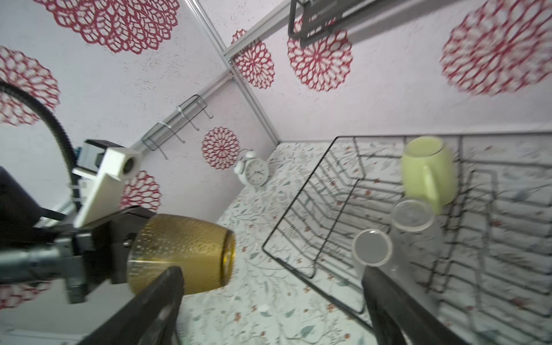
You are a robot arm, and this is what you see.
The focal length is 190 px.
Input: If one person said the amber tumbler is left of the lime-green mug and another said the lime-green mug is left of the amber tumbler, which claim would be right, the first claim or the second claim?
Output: the first claim
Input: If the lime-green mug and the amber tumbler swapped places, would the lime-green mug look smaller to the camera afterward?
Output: no
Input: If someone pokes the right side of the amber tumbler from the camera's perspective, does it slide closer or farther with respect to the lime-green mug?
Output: farther
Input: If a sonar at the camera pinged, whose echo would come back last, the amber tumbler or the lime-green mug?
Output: the lime-green mug
